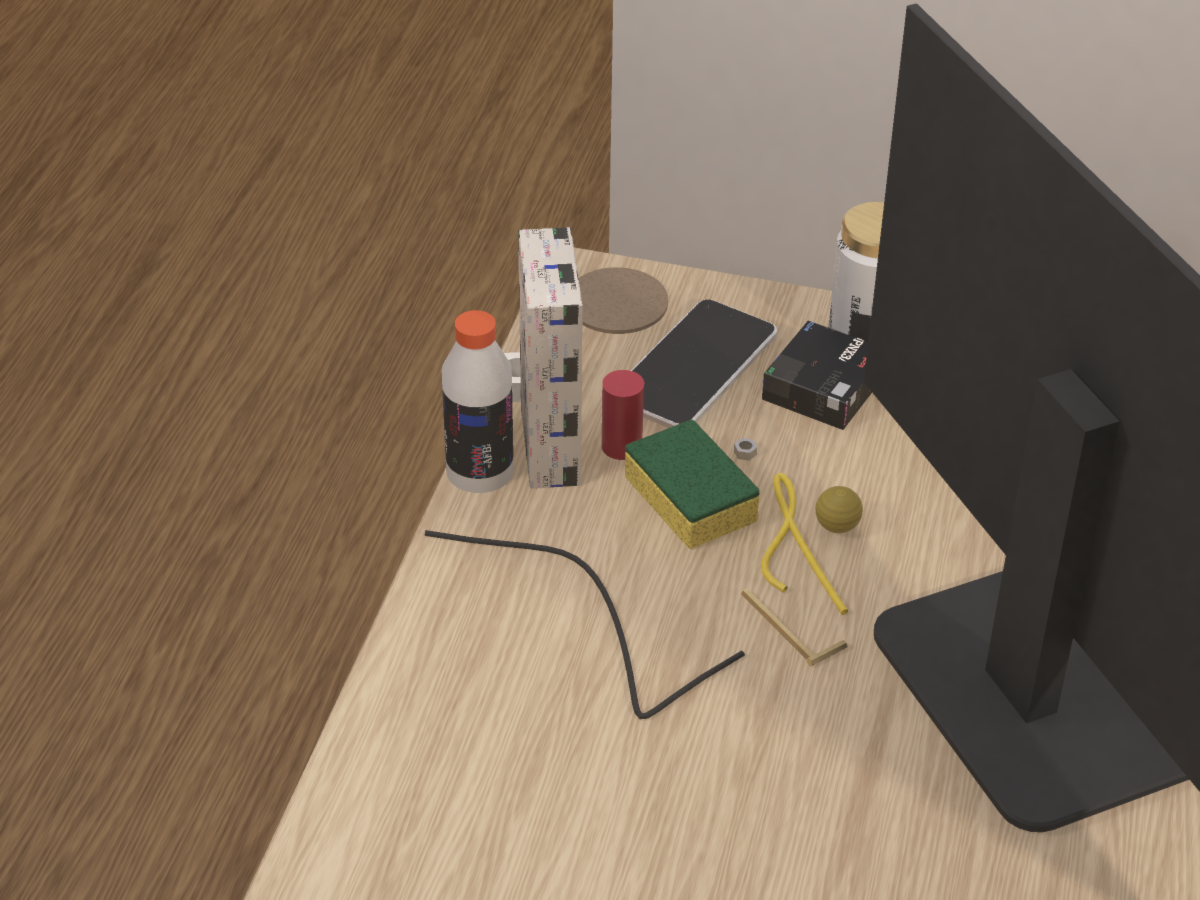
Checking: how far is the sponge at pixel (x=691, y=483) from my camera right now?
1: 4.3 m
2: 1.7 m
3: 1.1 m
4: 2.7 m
2
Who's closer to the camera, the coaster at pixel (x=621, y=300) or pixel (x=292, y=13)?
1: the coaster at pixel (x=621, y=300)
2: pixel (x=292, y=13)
1
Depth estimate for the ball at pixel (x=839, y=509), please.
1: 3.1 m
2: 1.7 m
2
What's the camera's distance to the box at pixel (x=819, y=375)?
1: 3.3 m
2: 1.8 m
2
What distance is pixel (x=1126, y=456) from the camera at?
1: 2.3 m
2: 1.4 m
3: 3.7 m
2
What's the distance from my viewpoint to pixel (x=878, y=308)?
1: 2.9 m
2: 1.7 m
2
